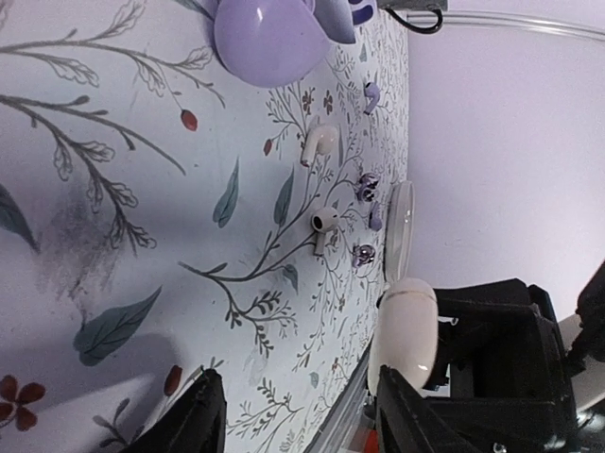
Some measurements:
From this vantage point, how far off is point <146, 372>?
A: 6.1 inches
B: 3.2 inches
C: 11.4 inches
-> B: 3.2 inches
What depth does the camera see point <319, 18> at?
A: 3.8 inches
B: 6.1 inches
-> B: 6.1 inches
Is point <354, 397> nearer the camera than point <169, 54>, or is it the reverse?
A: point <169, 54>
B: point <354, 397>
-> A: point <169, 54>
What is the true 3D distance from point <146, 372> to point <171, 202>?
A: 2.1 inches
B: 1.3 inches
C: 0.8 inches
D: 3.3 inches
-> A: 2.1 inches
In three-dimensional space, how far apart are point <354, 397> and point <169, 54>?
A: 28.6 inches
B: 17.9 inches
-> B: 17.9 inches
